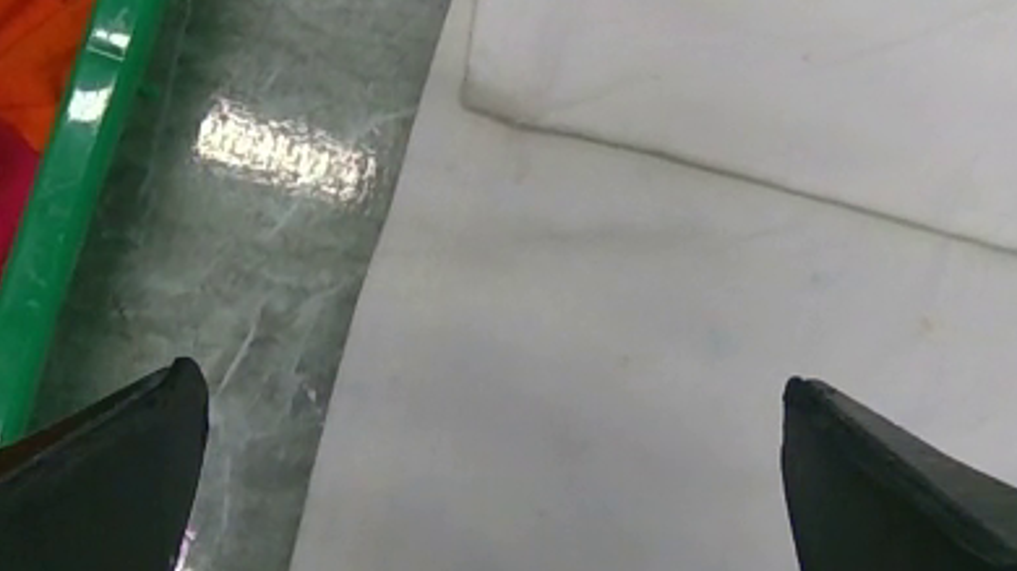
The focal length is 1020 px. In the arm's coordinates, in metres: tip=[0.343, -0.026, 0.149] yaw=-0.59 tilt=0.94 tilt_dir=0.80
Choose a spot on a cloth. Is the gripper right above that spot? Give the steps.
Cloth: at (955, 149)
Spot straight below the gripper: (397, 354)
Offset right in the image ≈ 0.167 m
Offset up in the image ≈ 0.063 m
Image right, in the arm's axes = (cos(yaw), sin(yaw)) = (cos(-0.59), sin(-0.59)) = (0.831, -0.556)
Image up, in the arm's axes = (-sin(yaw), cos(yaw)) = (0.556, 0.831)
Move = offset right × image right + offset up × image up = 0.167 × (0.831, -0.556) + 0.063 × (0.556, 0.831) = (0.174, -0.040) m
Target = tip + move = (0.343, -0.026) + (0.174, -0.040) = (0.517, -0.066) m
Length of the move = √(0.174² + (-0.040)²) = 0.179 m
Lined up (within 0.02 m)? 0.179 ≥ 0.02, so no
